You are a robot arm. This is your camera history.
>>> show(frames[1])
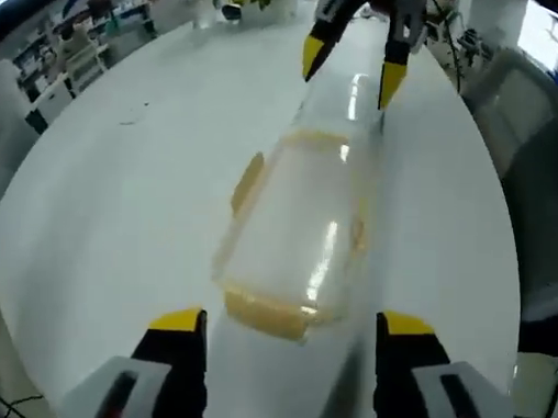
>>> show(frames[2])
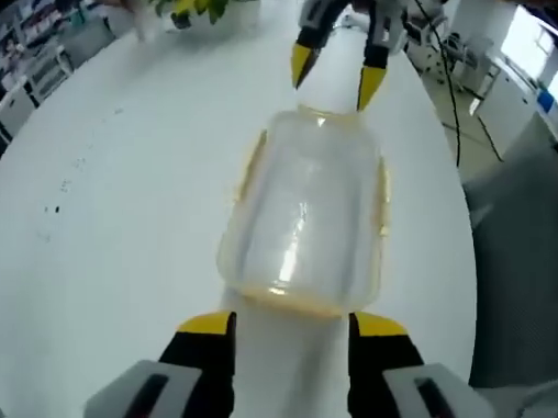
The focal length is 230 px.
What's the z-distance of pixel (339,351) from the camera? 17.5 cm.
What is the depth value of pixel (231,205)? 24.6 cm.
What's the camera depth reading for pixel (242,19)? 45.7 cm.
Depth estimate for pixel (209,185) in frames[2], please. 25.8 cm.
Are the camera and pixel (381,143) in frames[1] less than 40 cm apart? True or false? True.
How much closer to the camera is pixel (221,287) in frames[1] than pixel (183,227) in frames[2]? 5.8 cm.
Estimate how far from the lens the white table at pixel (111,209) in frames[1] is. 23.0 cm.
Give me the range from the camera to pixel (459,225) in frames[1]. 17.6 cm.
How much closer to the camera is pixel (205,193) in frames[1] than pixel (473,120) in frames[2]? 182.7 cm.
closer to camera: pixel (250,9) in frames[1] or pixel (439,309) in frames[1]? Pixel (439,309) in frames[1].
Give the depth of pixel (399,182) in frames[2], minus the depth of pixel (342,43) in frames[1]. -17.4 cm.
